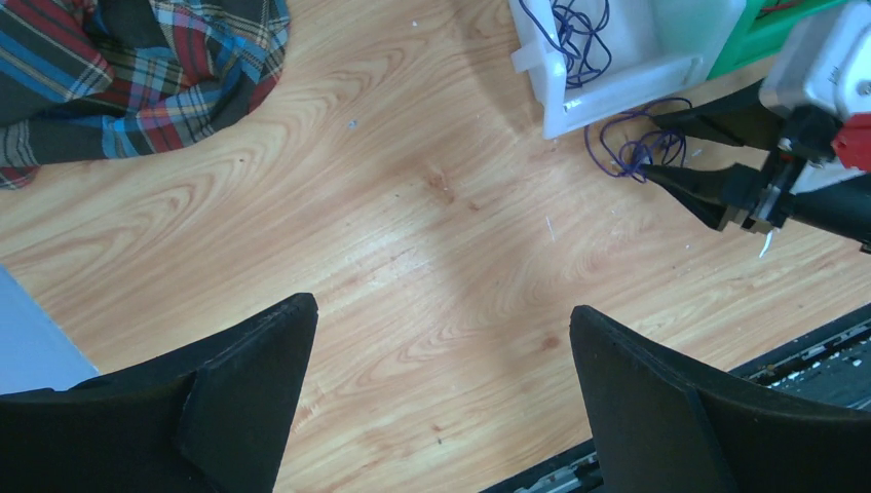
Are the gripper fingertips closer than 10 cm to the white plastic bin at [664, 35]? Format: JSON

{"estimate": false}

